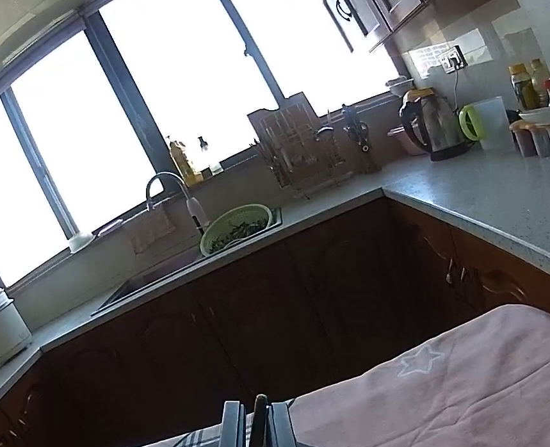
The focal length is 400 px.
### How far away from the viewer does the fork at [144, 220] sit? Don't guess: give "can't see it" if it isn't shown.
can't see it

### How far from the camera would you say the pink cloth at [527, 384] is? Don't guess: give "can't see it" if it isn't shown.
about 0.3 m

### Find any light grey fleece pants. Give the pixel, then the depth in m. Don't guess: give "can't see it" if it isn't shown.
can't see it

### Give me the direct distance from the surface at [354, 63] to the surface at [448, 402].
about 1.7 m

### From the camera, how far is the surface at [157, 21]?
about 1.7 m

